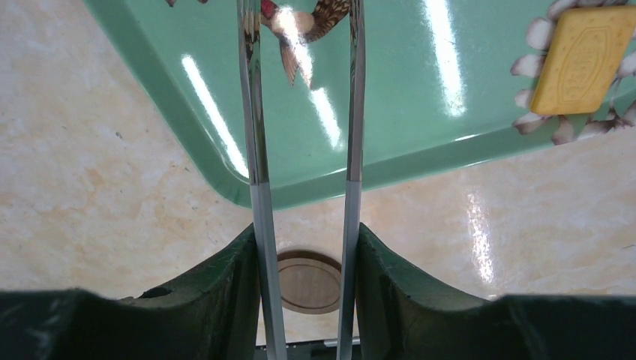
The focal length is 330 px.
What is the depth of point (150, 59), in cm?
20.4
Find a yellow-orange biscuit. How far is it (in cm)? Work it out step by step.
Location: (595, 29)
Edge pixels: (549, 48), (616, 70)
Size in pixels = √((616 − 549)² + (70 − 48)²) = 71 px
Physical size ≈ 3.8 cm
Depth = focal length × physical size / size in pixels = 330 × 3.8 / 71 = 17.7 cm
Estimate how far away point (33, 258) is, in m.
0.36
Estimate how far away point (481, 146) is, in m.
0.21
